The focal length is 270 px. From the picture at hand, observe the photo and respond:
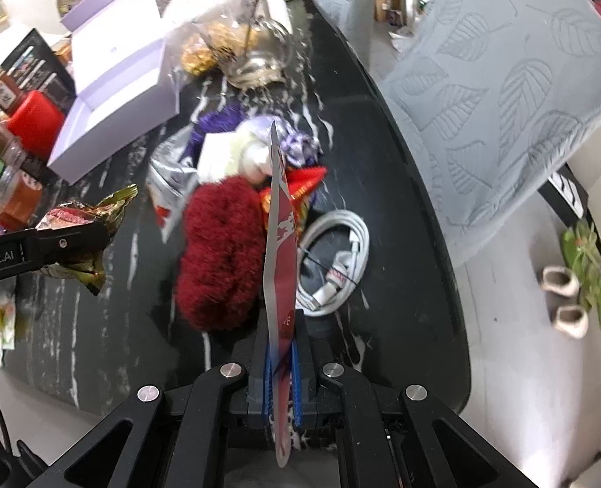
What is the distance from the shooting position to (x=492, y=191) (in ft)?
1.038

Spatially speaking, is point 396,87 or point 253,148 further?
point 396,87

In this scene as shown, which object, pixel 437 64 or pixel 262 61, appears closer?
pixel 262 61

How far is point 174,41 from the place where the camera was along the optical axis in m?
0.308

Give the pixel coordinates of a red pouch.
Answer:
[280,252]

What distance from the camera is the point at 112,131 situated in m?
0.276

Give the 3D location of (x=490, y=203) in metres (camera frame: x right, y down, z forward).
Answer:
(0.282, -0.060, 0.324)

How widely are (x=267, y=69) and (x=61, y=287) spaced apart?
37.2cm

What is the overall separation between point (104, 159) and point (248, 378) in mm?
395

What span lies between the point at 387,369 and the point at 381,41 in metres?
2.065

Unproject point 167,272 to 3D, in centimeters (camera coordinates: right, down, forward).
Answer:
(-11.6, 2.5, 21.5)

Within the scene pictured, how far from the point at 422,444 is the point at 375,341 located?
0.425 feet

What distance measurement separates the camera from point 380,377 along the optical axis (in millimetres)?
158

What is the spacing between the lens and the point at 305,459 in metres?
0.149

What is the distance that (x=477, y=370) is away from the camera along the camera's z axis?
70.7 cm

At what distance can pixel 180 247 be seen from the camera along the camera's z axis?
22.2 centimetres

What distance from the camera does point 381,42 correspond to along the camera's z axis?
4.760 feet

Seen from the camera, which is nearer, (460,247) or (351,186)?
(351,186)
